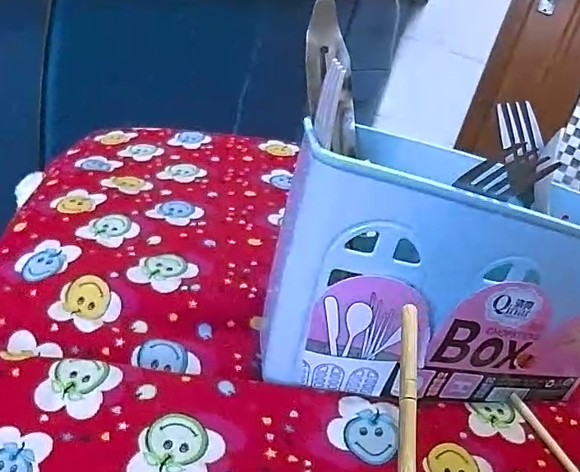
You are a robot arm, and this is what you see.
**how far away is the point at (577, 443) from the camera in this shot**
Roughly 21.8 centimeters from the viewpoint.

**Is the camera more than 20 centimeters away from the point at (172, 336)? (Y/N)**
Y.

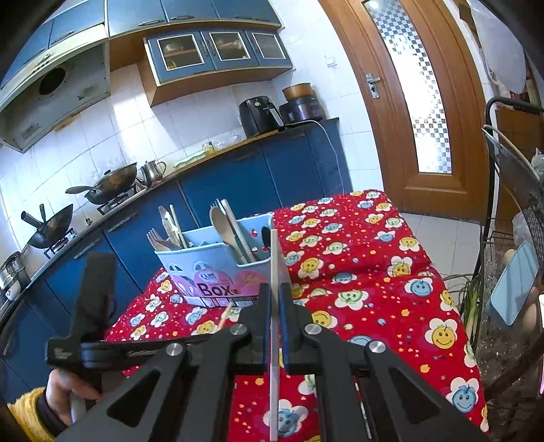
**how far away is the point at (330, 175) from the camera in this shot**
Roughly 141.3 centimeters from the viewpoint.

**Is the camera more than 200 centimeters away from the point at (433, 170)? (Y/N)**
N.

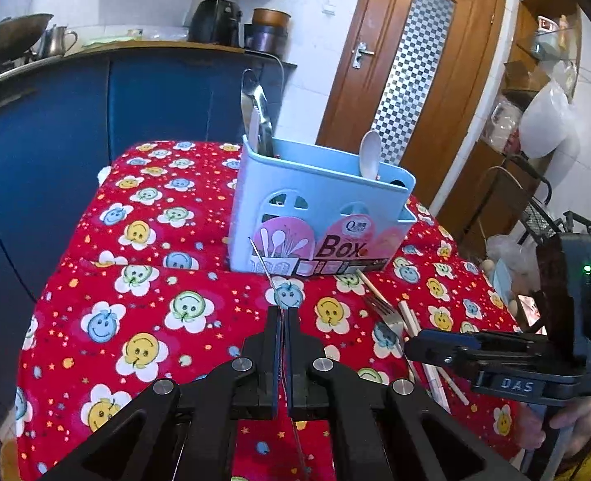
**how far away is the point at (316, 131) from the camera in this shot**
Roughly 154.3 centimeters from the viewpoint.

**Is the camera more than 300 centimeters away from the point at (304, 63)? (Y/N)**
N.

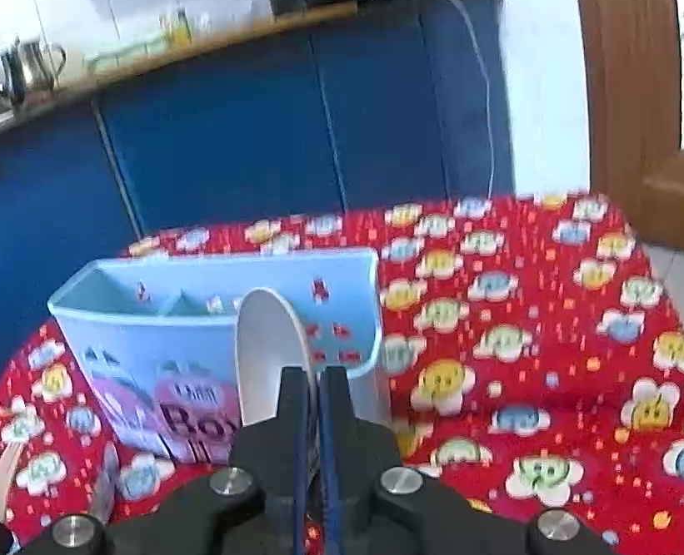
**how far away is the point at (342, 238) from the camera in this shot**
Roughly 51.8 centimeters from the viewpoint.

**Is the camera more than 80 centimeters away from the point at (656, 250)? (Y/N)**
Y.

